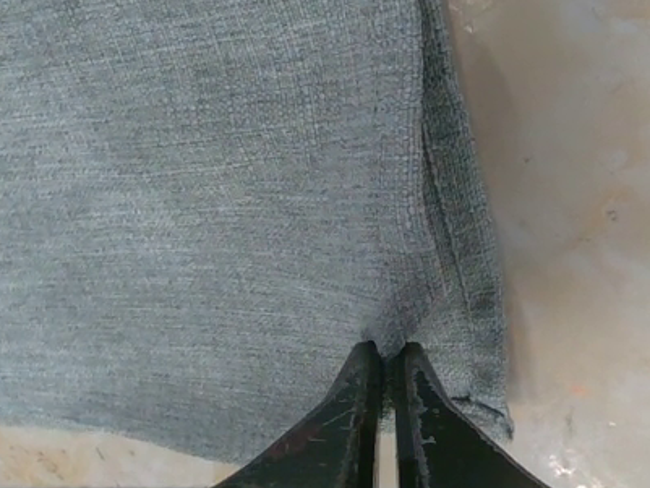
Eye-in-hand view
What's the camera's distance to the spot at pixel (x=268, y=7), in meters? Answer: It's 0.131 meters away.
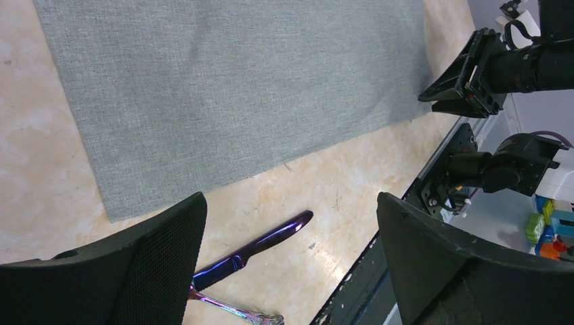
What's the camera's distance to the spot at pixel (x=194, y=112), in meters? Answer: It's 0.283 meters away.
